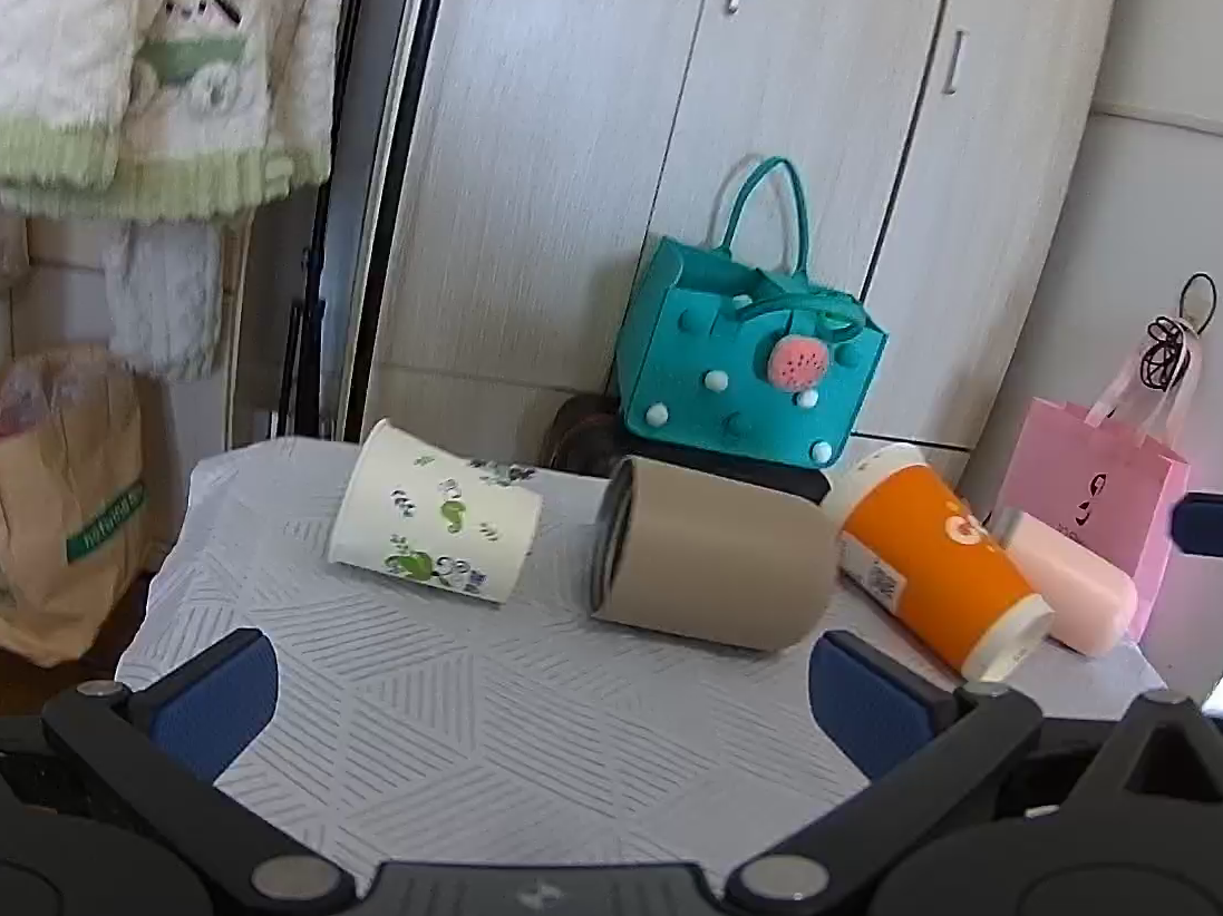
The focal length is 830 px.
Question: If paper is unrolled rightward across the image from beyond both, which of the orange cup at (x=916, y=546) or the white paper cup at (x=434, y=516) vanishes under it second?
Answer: The orange cup.

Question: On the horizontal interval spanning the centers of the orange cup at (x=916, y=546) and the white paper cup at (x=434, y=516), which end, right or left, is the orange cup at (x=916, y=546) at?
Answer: Right.

